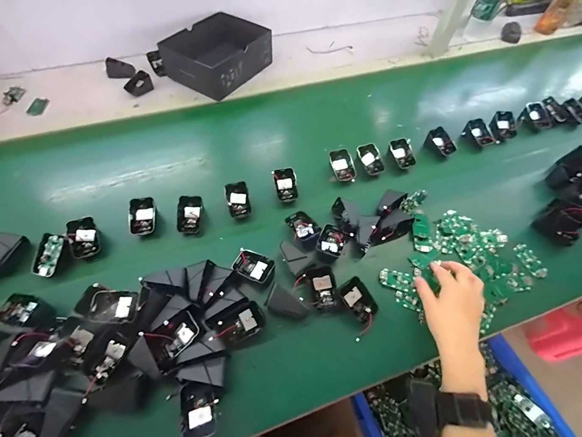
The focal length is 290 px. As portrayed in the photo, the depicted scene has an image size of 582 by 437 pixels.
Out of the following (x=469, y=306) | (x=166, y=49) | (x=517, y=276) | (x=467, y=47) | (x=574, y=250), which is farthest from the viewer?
(x=467, y=47)

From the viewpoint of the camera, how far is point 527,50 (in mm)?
1008

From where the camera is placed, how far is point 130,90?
0.74m

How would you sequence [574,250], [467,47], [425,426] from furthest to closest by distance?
[467,47] > [574,250] > [425,426]

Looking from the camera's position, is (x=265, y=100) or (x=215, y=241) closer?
(x=215, y=241)

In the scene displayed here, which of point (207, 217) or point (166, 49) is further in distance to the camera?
point (166, 49)

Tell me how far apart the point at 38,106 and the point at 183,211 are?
1.791 ft

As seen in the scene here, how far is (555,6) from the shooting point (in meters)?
0.94

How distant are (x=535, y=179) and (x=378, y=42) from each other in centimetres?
63.1

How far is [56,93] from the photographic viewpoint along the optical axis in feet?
2.47

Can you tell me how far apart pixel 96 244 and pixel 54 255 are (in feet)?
0.20

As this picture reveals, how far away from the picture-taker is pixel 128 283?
0.51 m

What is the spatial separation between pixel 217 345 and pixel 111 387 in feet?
0.49

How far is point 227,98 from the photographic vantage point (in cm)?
74.3

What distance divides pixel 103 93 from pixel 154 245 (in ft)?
1.59

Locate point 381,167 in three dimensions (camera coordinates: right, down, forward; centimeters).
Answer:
(19.3, -10.9, 61.1)

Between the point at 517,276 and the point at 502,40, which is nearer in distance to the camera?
the point at 517,276

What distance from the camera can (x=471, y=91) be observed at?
0.93 m

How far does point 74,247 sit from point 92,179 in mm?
290

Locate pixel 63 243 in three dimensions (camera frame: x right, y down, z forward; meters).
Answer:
(-0.387, 0.043, 0.488)

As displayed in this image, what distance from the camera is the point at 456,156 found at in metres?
0.67

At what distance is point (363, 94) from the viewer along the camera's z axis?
2.551 feet

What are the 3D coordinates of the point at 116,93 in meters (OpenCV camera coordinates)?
(-0.454, -0.324, 0.745)
